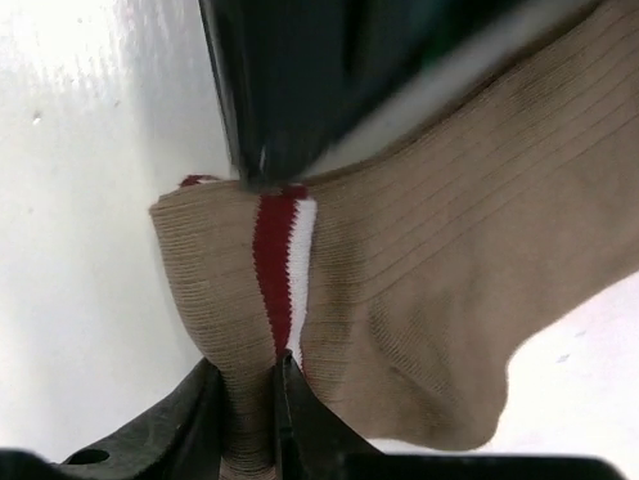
> How big is the sideways gap from the hand to the tan sock at pixel 460,240, and which way? Reply in plain English.
Best guess: 65 millimetres right.
> Find the distance between the tan sock at pixel 460,240 and the camera. Reply in plain English.
It's roughly 155 millimetres from the lens.
